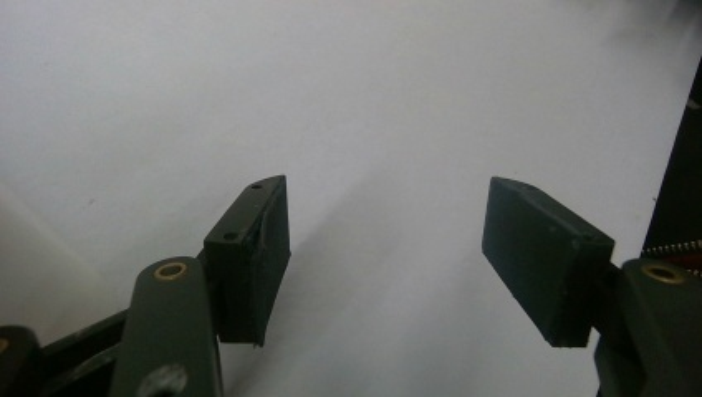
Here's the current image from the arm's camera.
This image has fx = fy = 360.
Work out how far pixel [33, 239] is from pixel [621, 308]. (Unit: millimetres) about 163 mm
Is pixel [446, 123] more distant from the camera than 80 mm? yes
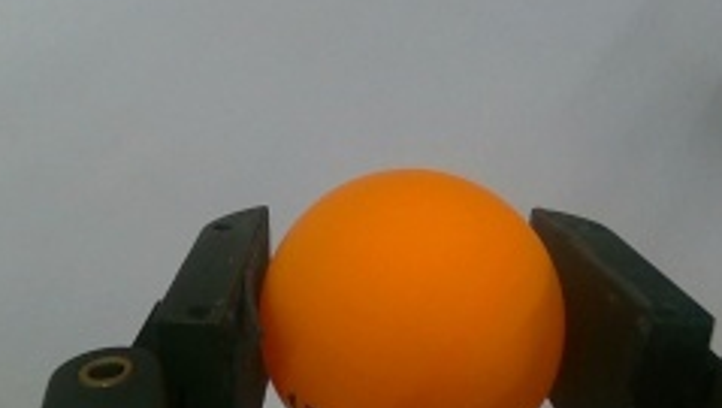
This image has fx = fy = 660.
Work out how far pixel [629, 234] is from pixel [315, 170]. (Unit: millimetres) about 125 mm
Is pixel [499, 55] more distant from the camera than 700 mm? no
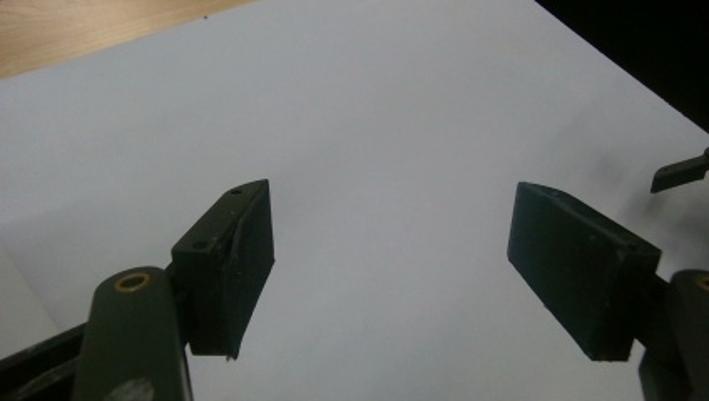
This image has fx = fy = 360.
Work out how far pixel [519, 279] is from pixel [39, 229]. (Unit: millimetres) about 313 mm
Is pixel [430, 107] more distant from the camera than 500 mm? no
